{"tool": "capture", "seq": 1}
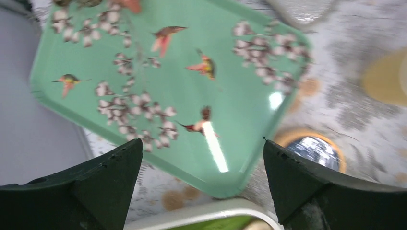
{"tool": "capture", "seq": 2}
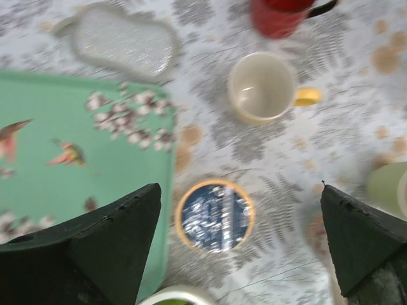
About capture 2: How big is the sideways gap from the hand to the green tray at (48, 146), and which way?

277 mm left

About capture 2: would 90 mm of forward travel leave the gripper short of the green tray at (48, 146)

yes

